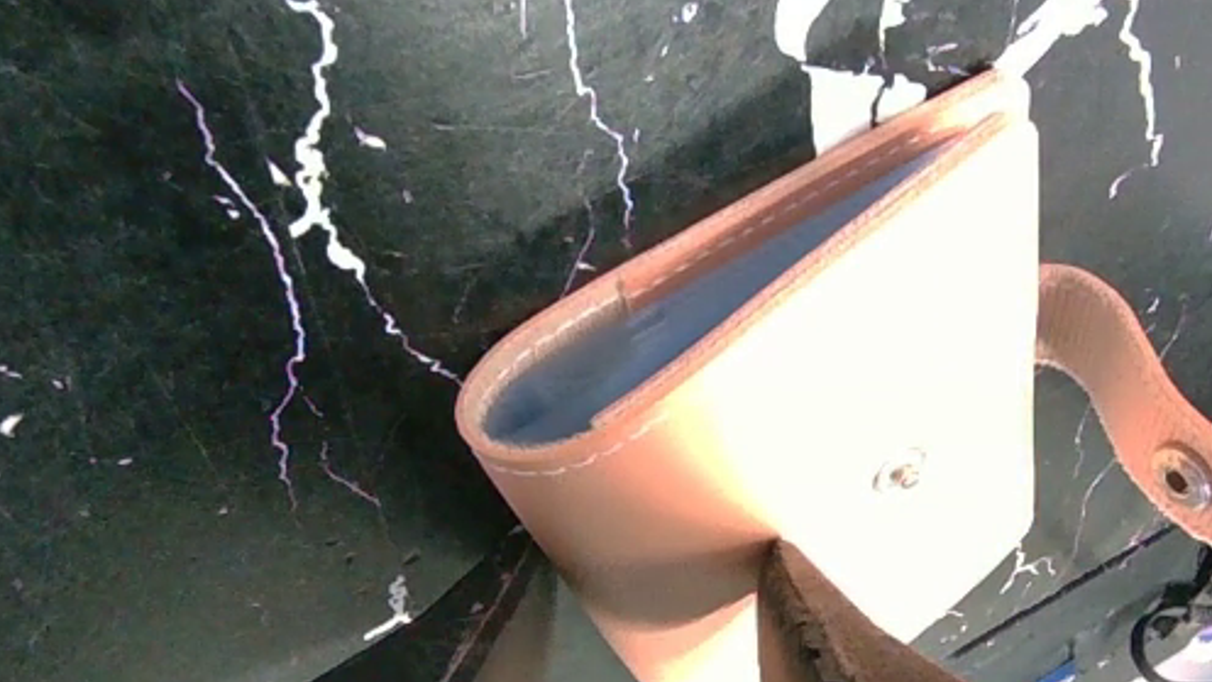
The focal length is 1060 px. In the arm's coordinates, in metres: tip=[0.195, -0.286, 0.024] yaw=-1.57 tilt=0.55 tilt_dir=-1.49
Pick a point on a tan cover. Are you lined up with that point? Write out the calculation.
Tan cover: at (824, 431)
Going straight down, the gripper lands at: (648, 541)
Error right in the picture ≈ 0.018 m
Error up in the picture ≈ 0.025 m
Picture right, in the arm's axes = (cos(yaw), sin(yaw)) = (cos(-1.57), sin(-1.57)) = (0.001, -1.000)
Picture up, in the arm's axes = (-sin(yaw), cos(yaw)) = (1.000, 0.001)
Move = error right * picture right + error up * picture up = 0.018 * (0.001, -1.000) + 0.025 * (1.000, 0.001) = (0.025, -0.018) m
Goal = tip + move = (0.195, -0.286) + (0.025, -0.018) = (0.220, -0.304) m
Distance to move = sqrt(0.025^2 + (-0.018)^2) = 0.031 m
Lined up (within 0.02 m)? 0.031 >= 0.02, so no
